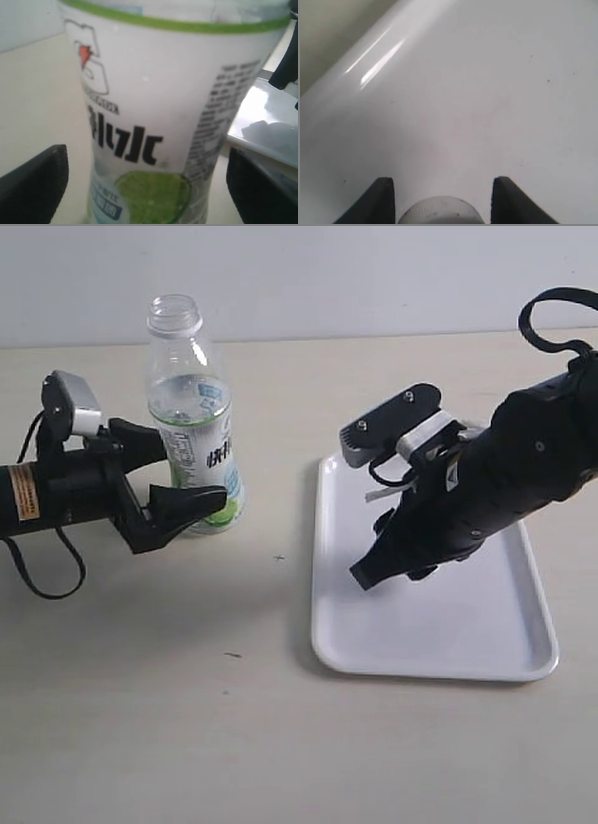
Please report the distance between the lens and point x=450, y=117. I need it in mm. -> 160
What's the camera depth reading for point x=562, y=77? I need it in mm. -> 169
Is point x=338, y=16 more distant from the camera than 390 mm? -> No
Give the depth of point x=356, y=13 relative to the camera. I need it in mm. -> 165
How far away from the viewer does point x=466, y=61 sit? I need it in mm. -> 166
